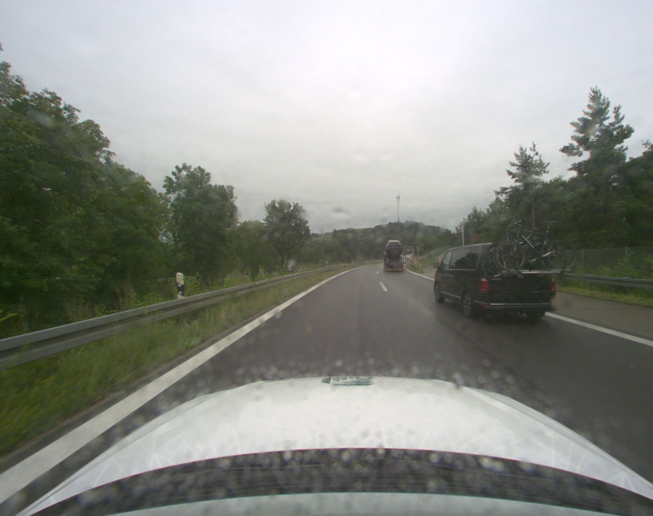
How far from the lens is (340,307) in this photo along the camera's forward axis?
988cm

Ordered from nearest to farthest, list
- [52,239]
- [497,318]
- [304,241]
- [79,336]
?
[79,336] < [497,318] < [52,239] < [304,241]

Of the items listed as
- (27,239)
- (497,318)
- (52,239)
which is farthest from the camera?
(52,239)

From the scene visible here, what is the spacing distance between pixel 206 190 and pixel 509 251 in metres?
26.6

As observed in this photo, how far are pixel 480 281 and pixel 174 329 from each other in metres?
6.29

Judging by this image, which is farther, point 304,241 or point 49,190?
point 304,241

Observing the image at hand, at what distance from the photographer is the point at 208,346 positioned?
18.3ft

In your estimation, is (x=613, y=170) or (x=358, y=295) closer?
(x=358, y=295)

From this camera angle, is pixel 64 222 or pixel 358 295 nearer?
pixel 64 222

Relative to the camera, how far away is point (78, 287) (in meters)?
8.67

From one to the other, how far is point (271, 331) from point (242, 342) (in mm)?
935

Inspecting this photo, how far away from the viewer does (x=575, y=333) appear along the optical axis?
605 cm

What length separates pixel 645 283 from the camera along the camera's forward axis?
10.1m

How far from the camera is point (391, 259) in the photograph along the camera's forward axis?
116 feet

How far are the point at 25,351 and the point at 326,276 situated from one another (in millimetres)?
22040

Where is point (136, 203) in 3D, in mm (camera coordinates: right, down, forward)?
(-11766, -3341, 20292)

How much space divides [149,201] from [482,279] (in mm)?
41227

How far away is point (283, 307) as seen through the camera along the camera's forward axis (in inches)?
397

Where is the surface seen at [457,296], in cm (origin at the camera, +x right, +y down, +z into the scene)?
(375, 109, 867)

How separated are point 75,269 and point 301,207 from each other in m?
29.3

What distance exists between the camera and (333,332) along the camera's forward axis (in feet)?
21.6

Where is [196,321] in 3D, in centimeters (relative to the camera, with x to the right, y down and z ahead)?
(-279, 137, 699)

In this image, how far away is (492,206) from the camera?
72.1 metres
